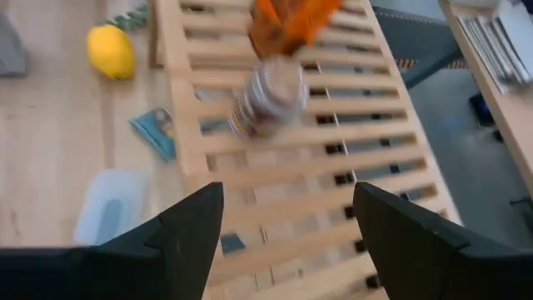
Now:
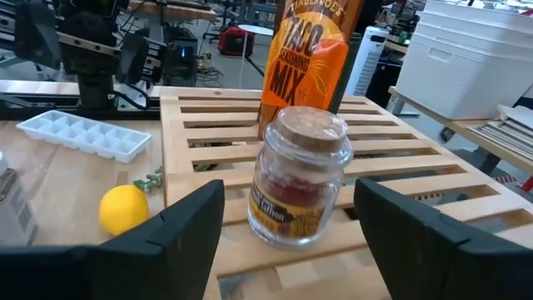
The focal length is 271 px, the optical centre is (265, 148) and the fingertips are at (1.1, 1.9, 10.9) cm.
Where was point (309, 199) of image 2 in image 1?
[273, 123]
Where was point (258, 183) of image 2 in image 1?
[241, 103]
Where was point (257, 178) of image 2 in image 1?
[240, 102]
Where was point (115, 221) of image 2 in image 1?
[104, 64]
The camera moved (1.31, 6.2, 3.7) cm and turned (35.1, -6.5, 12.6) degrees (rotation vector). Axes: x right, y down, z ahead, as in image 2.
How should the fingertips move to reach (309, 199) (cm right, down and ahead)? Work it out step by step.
Match in image 1: (273, 123)
Lens distortion: small
With the camera's turn undone = (273, 123) rotated by (-35.1, 6.5, -12.6) degrees = (322, 297)
Parallax in y = 297 - 199 = 98 px
Pixels from centre = 297 - 148 = 149 px
Depth = (focal length × move down - pixels from centre × move ahead) / parallax = (271 × 6.2 - 149 × 3.7) / 98 = (1680.2 - 551.3) / 98 = 1128.9 / 98 = 11.5 cm
Right of the camera = (x - centre x) × depth / focal length = (309 - 265) × 11.5 / 271 = 1.9 cm
Down from the camera = (y - centre y) × depth / focal length = (199 - 148) × 11.5 / 271 = 2.2 cm
Offset = (right, down, depth) - fingertips = (1.9, 2.2, 11.5) - (1.1, 1.9, 10.9) = (0.8, 0.3, 0.6) cm
If I closed now, would that point be between the fingertips? yes
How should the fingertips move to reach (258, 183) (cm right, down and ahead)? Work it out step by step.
Match in image 1: (241, 103)
Lens distortion: small
With the camera's turn undone = (241, 103) rotated by (-35.1, 6.5, -12.6) degrees = (282, 280)
Parallax in y = 280 - 183 = 97 px
Pixels from centre = 280 - 148 = 132 px
Depth = (focal length × move down - pixels from centre × move ahead) / parallax = (271 × 6.2 - 132 × 3.7) / 97 = (1680.2 - 488.4) / 97 = 1191.8 / 97 = 12.3 cm
Right of the camera = (x - centre x) × depth / focal length = (258 - 265) × 12.3 / 271 = -0.3 cm
Down from the camera = (y - centre y) × depth / focal length = (183 - 148) × 12.3 / 271 = 1.6 cm
Offset = (right, down, depth) - fingertips = (-0.3, 1.6, 12.3) - (1.1, 1.9, 10.9) = (-1.4, -0.3, 1.4) cm
If I closed now, would that point be between the fingertips? maybe
